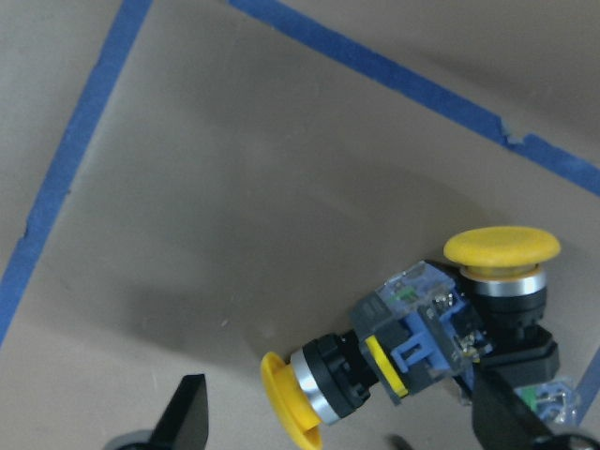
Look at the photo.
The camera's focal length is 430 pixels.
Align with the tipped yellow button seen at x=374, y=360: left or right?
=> right
